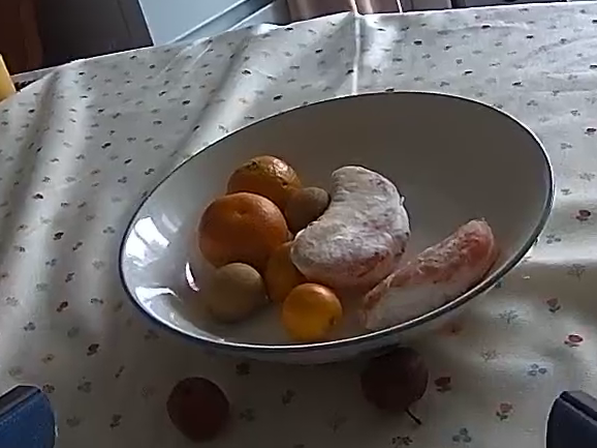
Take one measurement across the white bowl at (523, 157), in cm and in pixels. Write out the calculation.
True size ≈ 20.3 cm
Edge pixels: (129, 297), (549, 160)
Size in pixels = √((549 - 129)² + (297 - 160)²) = 442 px
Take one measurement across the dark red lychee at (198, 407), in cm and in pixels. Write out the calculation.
True size ≈ 2.7 cm
Edge pixels: (176, 385), (223, 432)
Size in pixels = √((223 - 176)² + (432 - 385)²) = 66 px
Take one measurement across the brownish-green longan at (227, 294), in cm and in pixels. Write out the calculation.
True size ≈ 2.9 cm
Edge pixels: (204, 302), (263, 282)
Size in pixels = √((263 - 204)² + (302 - 282)²) = 62 px
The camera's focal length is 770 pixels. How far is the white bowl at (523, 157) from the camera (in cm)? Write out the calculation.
Depth = focal length · true size / size in pixels = 770 · 20.3 / 442 = 35.4 cm
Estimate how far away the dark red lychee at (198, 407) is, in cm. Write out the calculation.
Depth = focal length · true size / size in pixels = 770 · 2.7 / 66 = 31.5 cm
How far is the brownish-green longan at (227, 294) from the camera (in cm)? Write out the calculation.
Depth = focal length · true size / size in pixels = 770 · 2.9 / 62 = 36.0 cm
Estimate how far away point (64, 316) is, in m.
0.400
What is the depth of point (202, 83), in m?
0.638
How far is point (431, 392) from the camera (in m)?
0.297
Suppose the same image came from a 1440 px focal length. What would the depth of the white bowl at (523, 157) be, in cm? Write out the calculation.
Depth = focal length · true size / size in pixels = 1440 · 20.3 / 442 = 66.1 cm
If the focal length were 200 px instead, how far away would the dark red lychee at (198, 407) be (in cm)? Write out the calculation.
Depth = focal length · true size / size in pixels = 200 · 2.7 / 66 = 8.2 cm
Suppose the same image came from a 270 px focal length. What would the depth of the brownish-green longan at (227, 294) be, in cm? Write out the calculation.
Depth = focal length · true size / size in pixels = 270 · 2.9 / 62 = 12.6 cm
